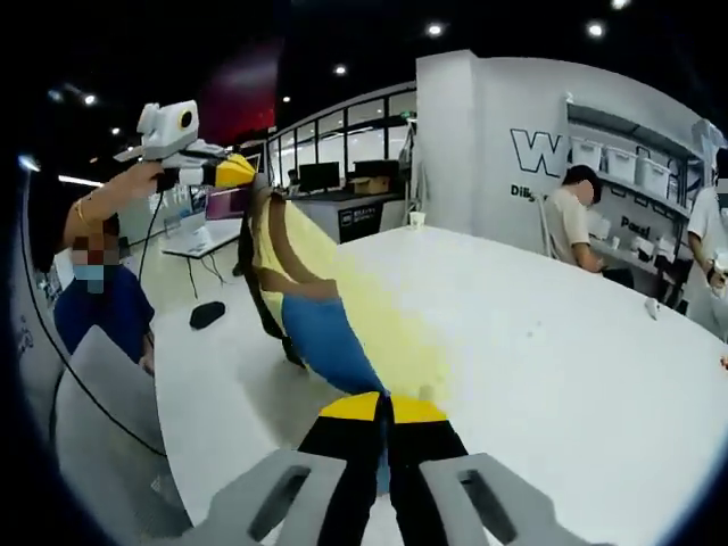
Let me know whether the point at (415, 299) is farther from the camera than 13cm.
Yes

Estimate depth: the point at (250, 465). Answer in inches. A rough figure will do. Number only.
6

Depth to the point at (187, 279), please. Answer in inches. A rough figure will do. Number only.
16

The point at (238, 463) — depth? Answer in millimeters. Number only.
141

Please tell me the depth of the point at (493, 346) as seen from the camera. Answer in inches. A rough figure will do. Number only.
9

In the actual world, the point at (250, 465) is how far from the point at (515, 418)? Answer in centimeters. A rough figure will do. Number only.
23

